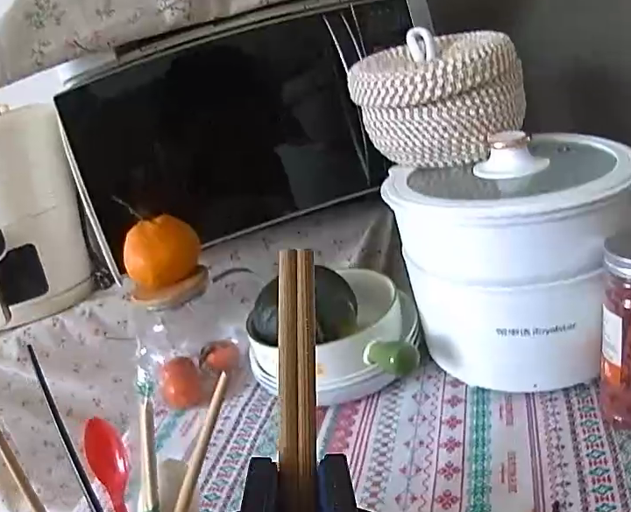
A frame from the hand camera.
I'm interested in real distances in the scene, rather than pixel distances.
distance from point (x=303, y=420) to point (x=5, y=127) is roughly 67.2 centimetres
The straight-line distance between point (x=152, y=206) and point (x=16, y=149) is 21.5 centimetres.
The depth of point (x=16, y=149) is 62.4 centimetres.
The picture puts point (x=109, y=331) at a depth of 69.2 centimetres.
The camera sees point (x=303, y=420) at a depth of 11.5 centimetres.
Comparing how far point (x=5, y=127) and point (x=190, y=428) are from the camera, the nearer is point (x=190, y=428).
